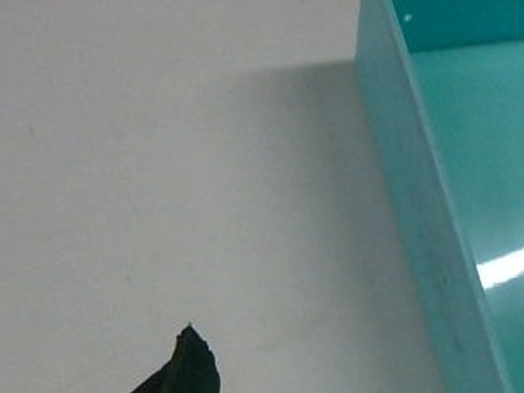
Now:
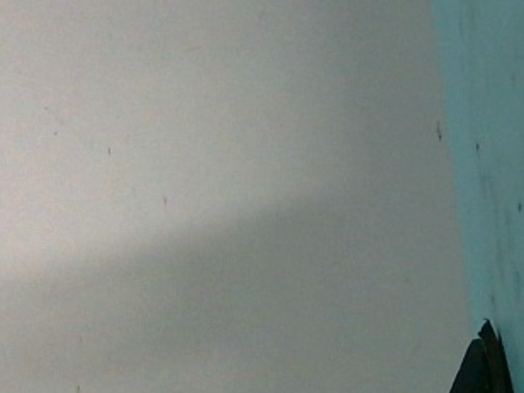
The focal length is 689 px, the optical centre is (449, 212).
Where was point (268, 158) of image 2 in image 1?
[313, 150]
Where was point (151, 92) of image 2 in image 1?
[265, 117]
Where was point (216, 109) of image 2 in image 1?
[292, 127]
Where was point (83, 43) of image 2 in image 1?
[238, 95]
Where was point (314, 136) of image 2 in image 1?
[334, 142]
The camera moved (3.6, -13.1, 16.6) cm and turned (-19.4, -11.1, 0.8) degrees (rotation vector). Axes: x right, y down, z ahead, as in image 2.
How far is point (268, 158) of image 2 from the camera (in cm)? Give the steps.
Match in image 1: (313, 150)
Lens distortion: small
With the camera's turn undone = (313, 150) rotated by (19.4, 11.1, -0.8) degrees = (441, -98)
Disparity in y = -98 - 158 = -256 px
Pixels from centre = -98 - 212 = -310 px
Depth = (focal length * move down - pixels from centre * move ahead) / disparity = (689 * (-13.1) - (-310) * 16.6) / (-256) = (-9025.9 - (-5146)) / (-256) = -3879.9 / (-256) = 15.2 cm
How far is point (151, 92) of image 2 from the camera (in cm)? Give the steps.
Match in image 1: (265, 117)
Lens distortion: small
With the camera's turn undone = (265, 117) rotated by (19.4, 11.1, -0.8) degrees = (388, -133)
Disparity in x = 388 - 151 = 237 px
Pixels from centre = 388 - 449 = -61 px
Depth = (focal length * move right - pixels from centre * move ahead) / disparity = (689 * 3.6 - (-61) * 16.6) / 237 = (2480.4 - (-1012.6)) / 237 = 3493 / 237 = 14.7 cm
